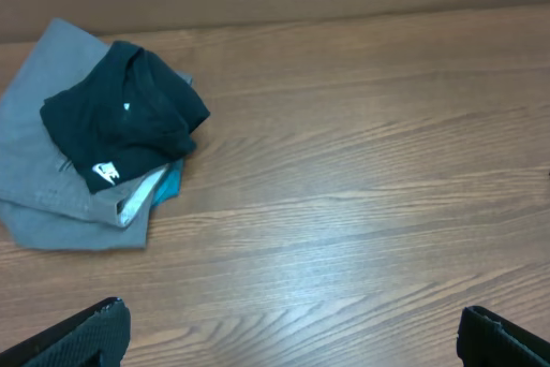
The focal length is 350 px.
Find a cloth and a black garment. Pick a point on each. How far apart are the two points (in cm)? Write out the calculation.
Cloth: at (57, 218), depth: about 46.0 cm
Black garment: at (121, 119), depth: about 45.9 cm
Gap in the image plane: about 15.7 cm
Depth gap = 46.0 - 45.9 = 0.1 cm
Distance = sqrt(gap in the image plane^2 + depth gap^2) = sqrt(15.7^2 + 0.1^2) = 15.7 cm
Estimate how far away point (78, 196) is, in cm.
44.6
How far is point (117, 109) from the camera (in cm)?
46.2
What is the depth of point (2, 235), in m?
0.500
